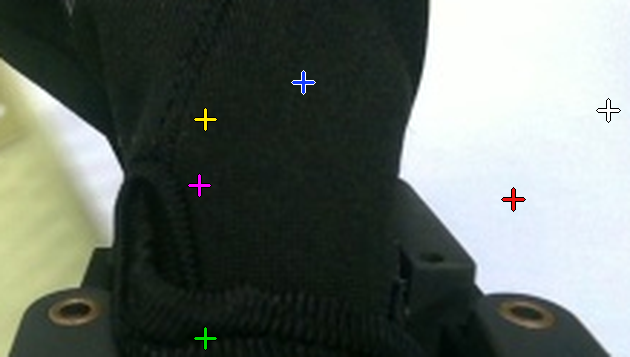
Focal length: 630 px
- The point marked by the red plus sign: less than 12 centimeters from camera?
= No
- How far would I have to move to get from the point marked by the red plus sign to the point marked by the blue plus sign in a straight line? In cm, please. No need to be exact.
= 23
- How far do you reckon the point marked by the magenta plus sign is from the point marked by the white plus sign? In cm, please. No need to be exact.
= 29
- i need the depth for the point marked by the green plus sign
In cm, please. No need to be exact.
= 7
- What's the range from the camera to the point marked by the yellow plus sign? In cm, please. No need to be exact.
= 8
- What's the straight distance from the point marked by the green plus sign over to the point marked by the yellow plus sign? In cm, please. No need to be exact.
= 3
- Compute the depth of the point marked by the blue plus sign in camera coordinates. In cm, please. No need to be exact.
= 8
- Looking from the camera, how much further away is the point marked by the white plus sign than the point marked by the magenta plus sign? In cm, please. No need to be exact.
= 24
